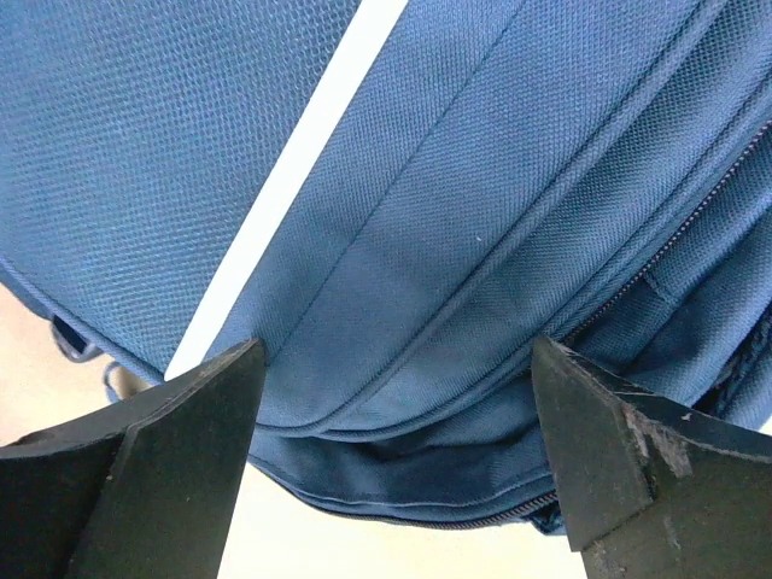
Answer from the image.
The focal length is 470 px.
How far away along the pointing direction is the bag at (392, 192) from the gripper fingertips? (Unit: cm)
~1.4 cm
